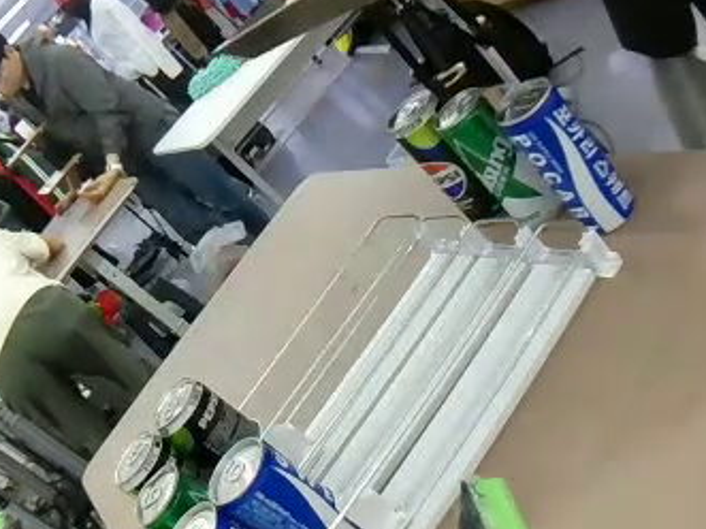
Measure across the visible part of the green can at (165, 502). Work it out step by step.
True size ≈ 5.1 cm
Endpoints: (143, 525), (191, 477)
Size in pixels = √((191 − 143)² + (525 − 477)²) = 68 px
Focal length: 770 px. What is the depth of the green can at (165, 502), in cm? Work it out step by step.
Distance = focal length × true size / size in pixels = 770 × 5.1 / 68 = 57.7 cm
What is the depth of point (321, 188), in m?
1.132
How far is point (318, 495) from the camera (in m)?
0.514
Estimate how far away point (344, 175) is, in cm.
108.6
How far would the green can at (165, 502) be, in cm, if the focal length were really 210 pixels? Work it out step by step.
Distance = focal length × true size / size in pixels = 210 × 5.1 / 68 = 15.8 cm
